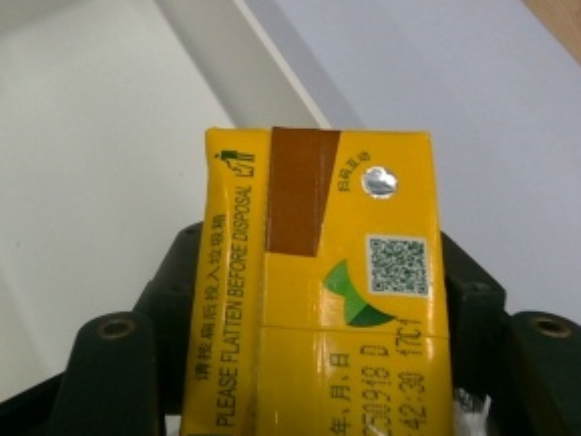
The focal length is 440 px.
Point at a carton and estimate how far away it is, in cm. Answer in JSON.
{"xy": [320, 302], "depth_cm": 7.6}
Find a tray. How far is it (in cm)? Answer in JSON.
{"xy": [189, 39], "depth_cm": 30.4}
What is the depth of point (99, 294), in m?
0.26
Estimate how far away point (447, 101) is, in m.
0.30
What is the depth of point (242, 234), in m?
0.08
